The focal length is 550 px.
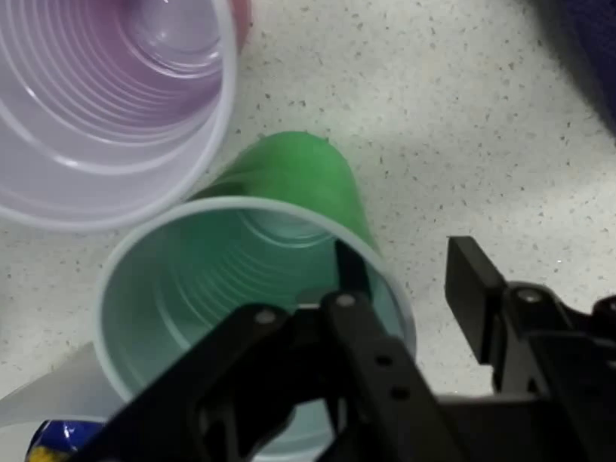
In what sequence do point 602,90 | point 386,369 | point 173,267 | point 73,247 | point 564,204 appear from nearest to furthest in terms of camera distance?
point 386,369
point 173,267
point 602,90
point 564,204
point 73,247

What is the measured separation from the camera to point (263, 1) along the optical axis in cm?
23.2

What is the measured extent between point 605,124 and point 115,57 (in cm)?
21.0

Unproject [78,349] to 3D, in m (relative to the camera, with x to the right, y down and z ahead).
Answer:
(-0.131, 0.068, 0.318)

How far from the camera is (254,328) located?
0.116 meters

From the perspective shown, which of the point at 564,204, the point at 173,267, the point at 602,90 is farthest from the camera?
the point at 564,204

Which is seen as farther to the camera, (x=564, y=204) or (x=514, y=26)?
(x=564, y=204)

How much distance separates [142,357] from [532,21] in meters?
0.198

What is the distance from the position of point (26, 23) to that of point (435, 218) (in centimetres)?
18.7

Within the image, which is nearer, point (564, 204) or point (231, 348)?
point (231, 348)

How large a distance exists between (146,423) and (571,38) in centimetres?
22.2

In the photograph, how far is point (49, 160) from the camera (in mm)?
162

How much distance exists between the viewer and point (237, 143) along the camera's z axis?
26.1 centimetres

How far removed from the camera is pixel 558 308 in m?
0.124

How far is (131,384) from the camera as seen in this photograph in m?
0.162

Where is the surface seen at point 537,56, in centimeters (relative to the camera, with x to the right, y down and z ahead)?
(9.7, -7.4, 23.2)

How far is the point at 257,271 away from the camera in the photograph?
0.252m

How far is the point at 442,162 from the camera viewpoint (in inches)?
10.08

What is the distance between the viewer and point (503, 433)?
90mm

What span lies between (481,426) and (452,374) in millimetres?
228

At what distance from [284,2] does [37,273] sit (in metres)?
0.195

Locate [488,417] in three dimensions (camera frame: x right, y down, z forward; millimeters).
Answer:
(30, 31, 93)
